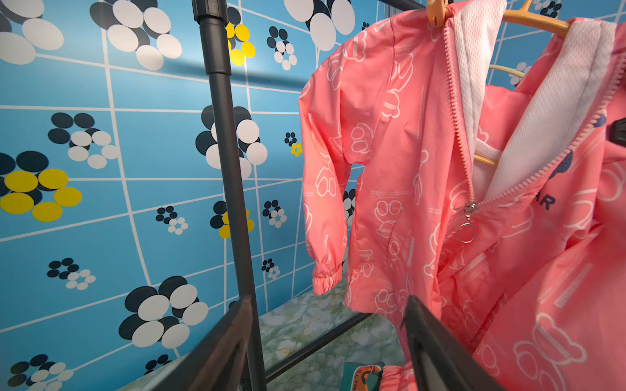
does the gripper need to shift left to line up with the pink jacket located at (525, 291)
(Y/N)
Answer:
N
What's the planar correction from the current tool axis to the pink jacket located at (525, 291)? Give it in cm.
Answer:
right by 18.3 and down by 8.3
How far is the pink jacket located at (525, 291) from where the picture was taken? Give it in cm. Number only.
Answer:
19.8
